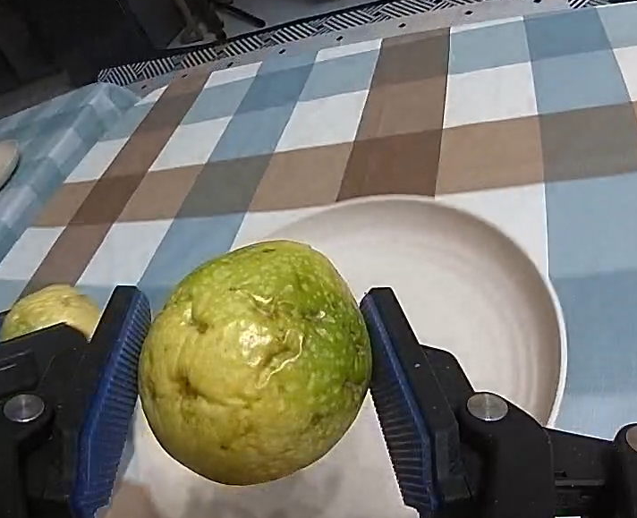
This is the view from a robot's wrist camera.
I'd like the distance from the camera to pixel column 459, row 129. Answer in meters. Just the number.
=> 0.352
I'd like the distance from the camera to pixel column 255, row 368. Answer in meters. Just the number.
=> 0.097
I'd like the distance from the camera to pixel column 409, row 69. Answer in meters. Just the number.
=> 0.422
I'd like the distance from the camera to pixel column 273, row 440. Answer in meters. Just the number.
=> 0.099
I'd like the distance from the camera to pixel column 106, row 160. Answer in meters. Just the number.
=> 0.521
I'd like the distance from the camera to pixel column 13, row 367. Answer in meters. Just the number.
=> 0.154
